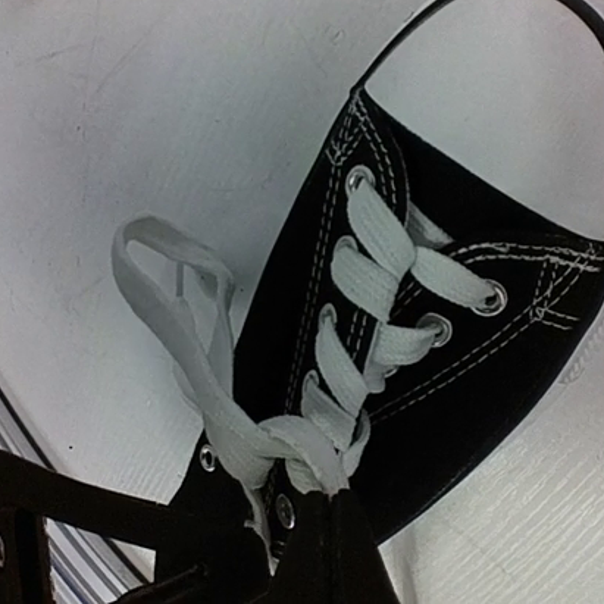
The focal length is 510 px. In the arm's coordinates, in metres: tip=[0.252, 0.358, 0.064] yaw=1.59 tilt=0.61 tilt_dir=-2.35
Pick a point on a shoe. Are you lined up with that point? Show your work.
Shoe: pixel (459, 247)
Going straight down, the gripper lands at: (406, 436)
Error right in the picture ≈ 0.016 m
Error up in the picture ≈ 0.051 m
Picture right, in the arm's axes = (cos(yaw), sin(yaw)) = (cos(1.59), sin(1.59)) = (-0.019, 1.000)
Picture up, in the arm's axes = (-sin(yaw), cos(yaw)) = (-1.000, -0.019)
Move = error right * picture right + error up * picture up = 0.016 * (-0.019, 1.000) + 0.051 * (-1.000, -0.019) = (-0.051, 0.015) m
Target = tip + move = (0.252, 0.358) + (-0.051, 0.015) = (0.201, 0.373) m
Distance to move = sqrt((-0.051)^2 + 0.015^2) = 0.053 m
Lined up (within 0.02 m)? 0.053 >= 0.02, so no
